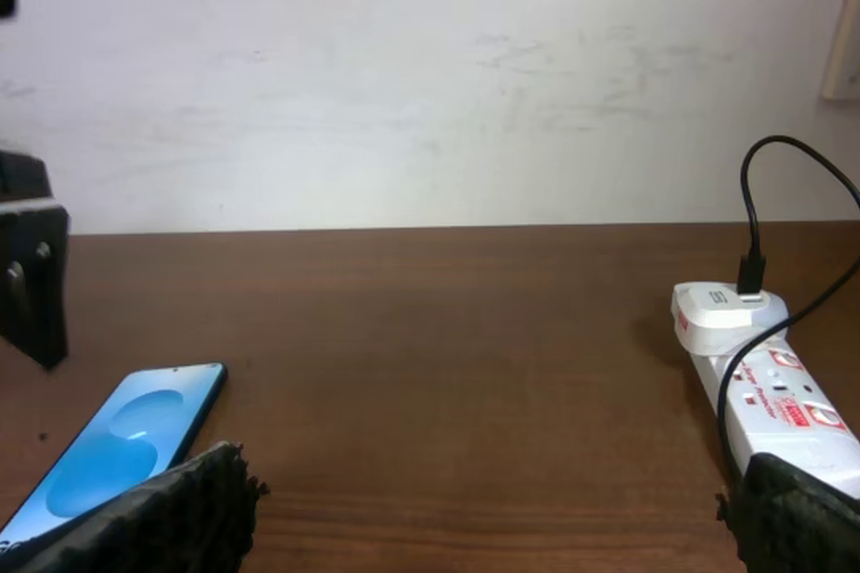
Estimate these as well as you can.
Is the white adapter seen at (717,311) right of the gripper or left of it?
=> right
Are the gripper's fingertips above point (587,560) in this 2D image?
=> yes
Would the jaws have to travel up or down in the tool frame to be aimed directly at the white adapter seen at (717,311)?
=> down
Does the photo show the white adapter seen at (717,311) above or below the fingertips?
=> above
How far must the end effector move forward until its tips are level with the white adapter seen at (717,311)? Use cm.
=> 23.7
